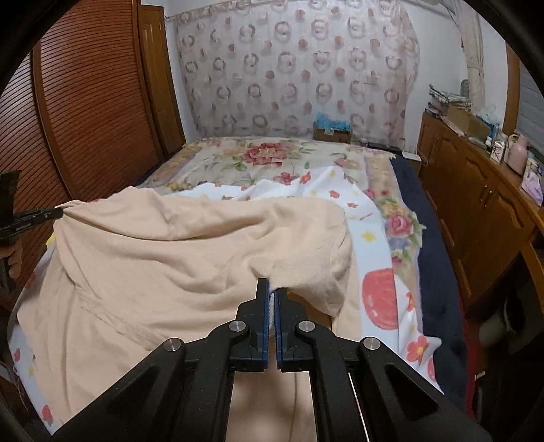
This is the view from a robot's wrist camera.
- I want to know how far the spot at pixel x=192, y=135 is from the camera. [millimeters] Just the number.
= 2045
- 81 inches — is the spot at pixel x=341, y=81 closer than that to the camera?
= Yes.
